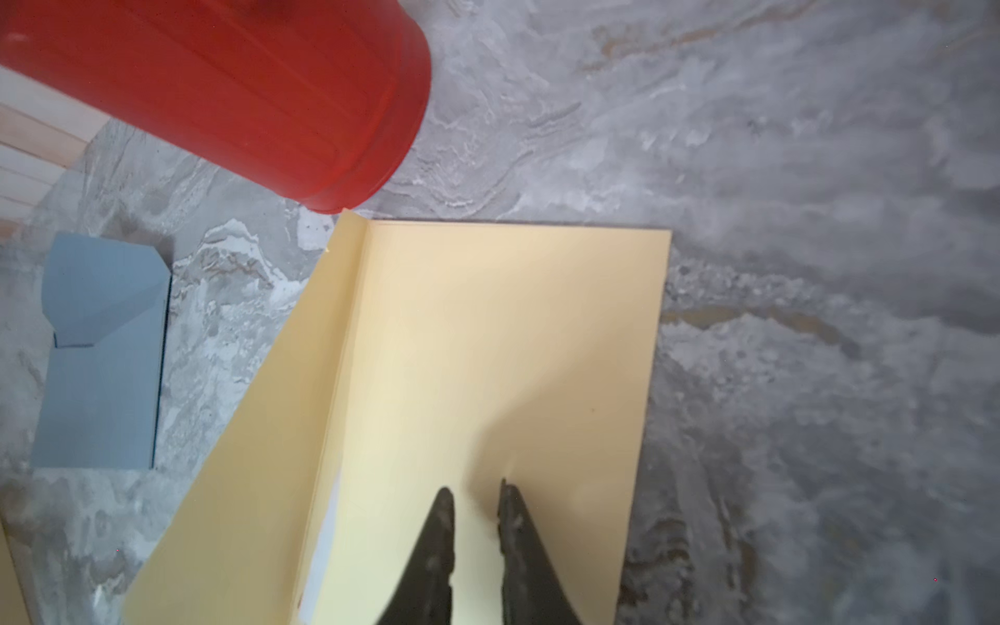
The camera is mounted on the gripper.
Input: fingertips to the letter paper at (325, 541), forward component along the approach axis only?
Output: 0.017m.
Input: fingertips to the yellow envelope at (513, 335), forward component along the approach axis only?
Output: 0.032m.
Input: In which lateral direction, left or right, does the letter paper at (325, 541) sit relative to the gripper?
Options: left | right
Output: left
